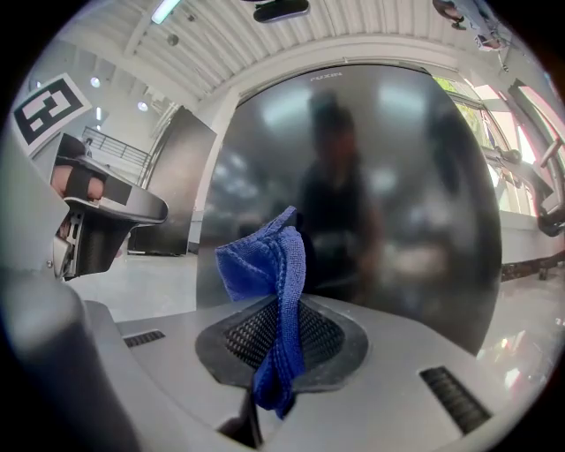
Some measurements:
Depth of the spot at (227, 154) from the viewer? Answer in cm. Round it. 20
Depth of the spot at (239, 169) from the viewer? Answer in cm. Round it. 17
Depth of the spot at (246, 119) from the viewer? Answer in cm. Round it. 19
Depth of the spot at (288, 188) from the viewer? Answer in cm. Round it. 13
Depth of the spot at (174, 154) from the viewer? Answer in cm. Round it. 71
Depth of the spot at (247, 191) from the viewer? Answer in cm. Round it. 16
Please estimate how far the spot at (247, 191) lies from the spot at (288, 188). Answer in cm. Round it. 6
